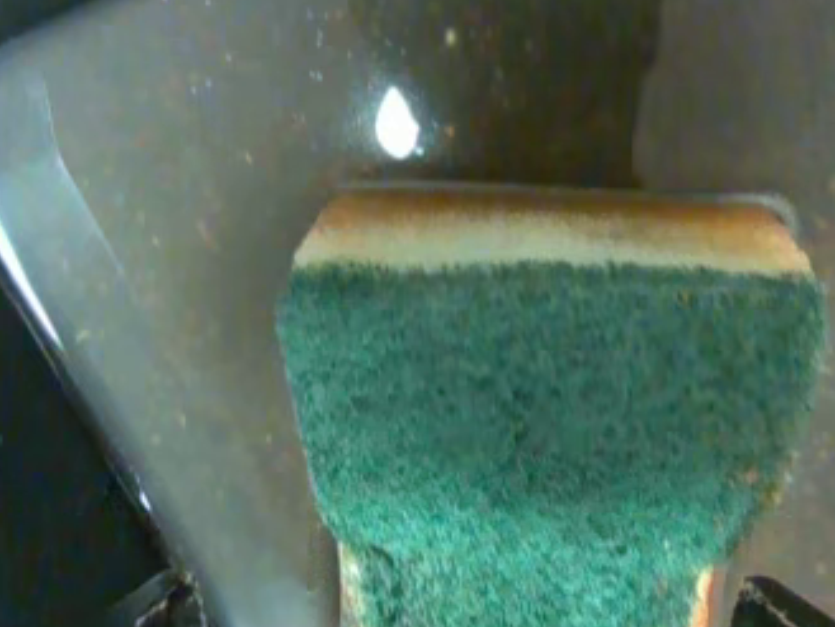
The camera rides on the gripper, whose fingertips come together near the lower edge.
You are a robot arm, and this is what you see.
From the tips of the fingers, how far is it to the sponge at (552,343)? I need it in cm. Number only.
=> 3.6
